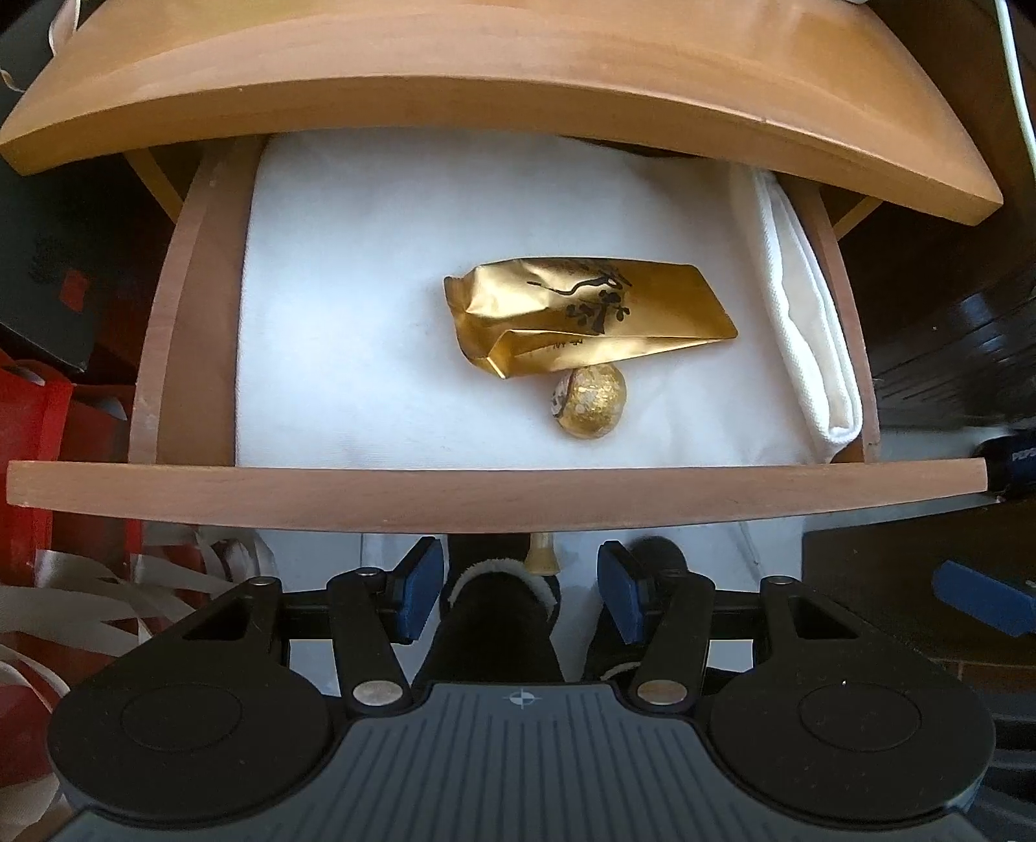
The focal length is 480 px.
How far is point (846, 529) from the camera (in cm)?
48.0
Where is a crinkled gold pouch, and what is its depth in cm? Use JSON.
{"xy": [583, 323], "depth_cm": 20.7}
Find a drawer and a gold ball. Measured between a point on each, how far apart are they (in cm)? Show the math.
Drawer: pixel (491, 486), depth ≈ 11.0 cm
Gold ball: pixel (589, 409), depth ≈ 21.5 cm
Gap in the image plane ≈ 4.4 cm
Depth gap = 21.5 - 11.0 = 10.5 cm
Straight-line distance = √(gap in the image plane² + depth gap²) = √(4.4² + 10.5²) = 11.4 cm
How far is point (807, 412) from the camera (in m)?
0.18
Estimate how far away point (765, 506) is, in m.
0.12
